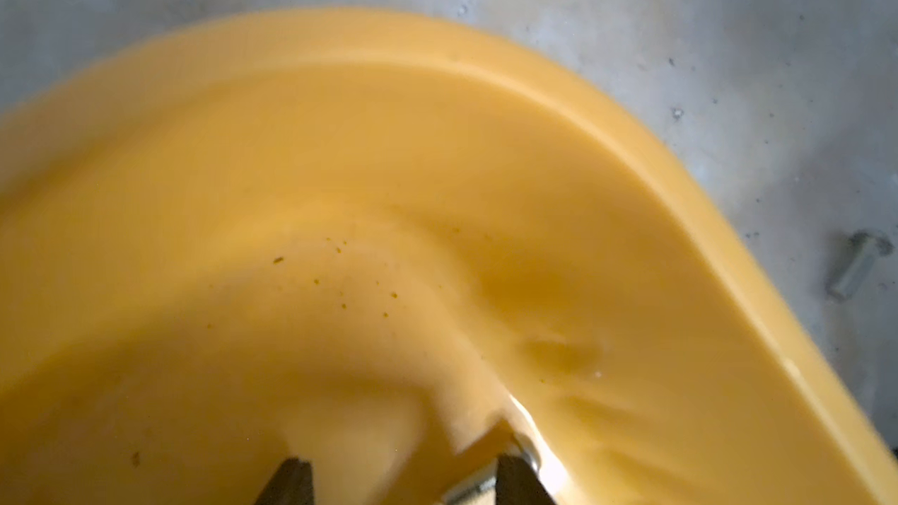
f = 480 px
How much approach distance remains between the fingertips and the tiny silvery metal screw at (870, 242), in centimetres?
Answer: 6.6
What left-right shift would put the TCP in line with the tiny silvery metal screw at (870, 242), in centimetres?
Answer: right 14.2
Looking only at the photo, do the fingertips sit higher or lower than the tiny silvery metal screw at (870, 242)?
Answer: lower
